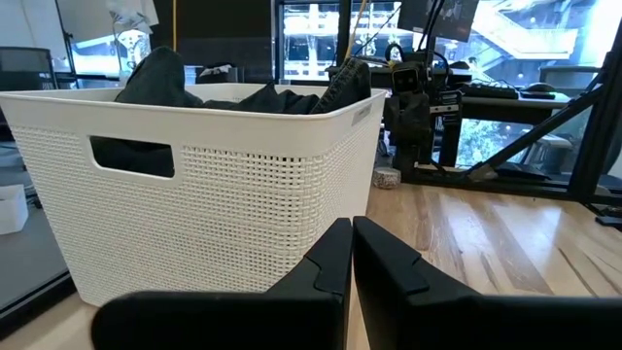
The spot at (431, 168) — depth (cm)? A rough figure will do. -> 86 centimetres.
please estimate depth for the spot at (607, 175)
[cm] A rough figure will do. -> 73 centimetres.
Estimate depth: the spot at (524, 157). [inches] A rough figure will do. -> 34 inches.
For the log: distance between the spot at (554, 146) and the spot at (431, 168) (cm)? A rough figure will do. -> 33 centimetres.
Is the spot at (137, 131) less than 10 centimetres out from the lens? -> No.
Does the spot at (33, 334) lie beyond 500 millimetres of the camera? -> No.
